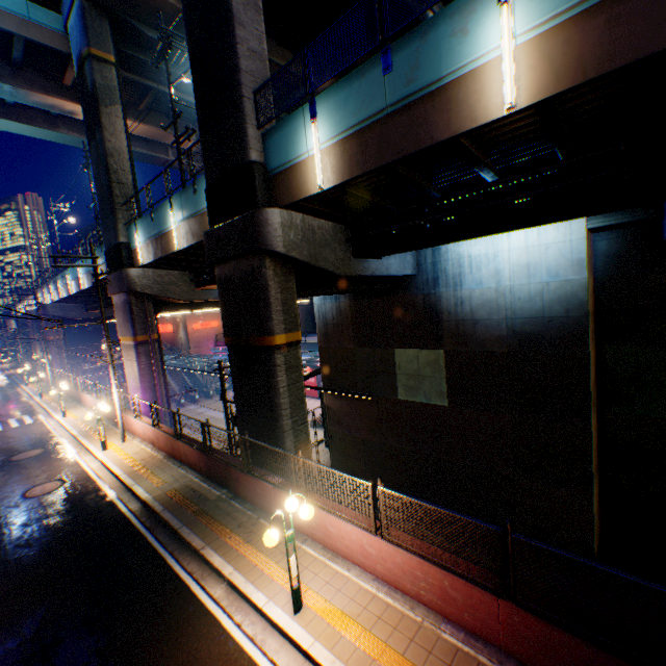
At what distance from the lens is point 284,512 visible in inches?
366

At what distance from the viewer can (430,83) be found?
7.31 m

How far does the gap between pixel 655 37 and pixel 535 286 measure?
1018cm

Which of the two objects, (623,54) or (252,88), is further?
(252,88)

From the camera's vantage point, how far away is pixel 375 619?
20.8 ft

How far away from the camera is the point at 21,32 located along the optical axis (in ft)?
68.7

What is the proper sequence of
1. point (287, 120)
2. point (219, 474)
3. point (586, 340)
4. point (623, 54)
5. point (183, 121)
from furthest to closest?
1. point (183, 121)
2. point (586, 340)
3. point (219, 474)
4. point (287, 120)
5. point (623, 54)

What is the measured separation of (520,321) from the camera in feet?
48.3

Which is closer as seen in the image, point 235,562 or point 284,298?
point 235,562

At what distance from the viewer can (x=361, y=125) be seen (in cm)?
862

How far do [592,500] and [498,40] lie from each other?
16.6 metres

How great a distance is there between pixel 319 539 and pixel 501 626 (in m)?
4.26

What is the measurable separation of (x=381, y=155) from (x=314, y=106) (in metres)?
2.87

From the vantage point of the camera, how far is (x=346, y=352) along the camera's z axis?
71.7 feet

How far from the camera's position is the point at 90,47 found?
758 inches

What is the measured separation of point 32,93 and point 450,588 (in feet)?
121

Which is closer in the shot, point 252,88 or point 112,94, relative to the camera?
point 252,88

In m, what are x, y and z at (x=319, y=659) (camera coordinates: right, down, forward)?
(-0.22, 5.62, 5.74)

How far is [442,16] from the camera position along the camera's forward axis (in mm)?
6934

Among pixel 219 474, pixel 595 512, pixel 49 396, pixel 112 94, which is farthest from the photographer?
pixel 49 396

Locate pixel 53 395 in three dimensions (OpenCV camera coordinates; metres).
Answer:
(-25.53, 5.75, 30.42)

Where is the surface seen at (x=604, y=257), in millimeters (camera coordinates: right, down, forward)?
(11581, -3223, 14227)

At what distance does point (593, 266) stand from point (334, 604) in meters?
16.1
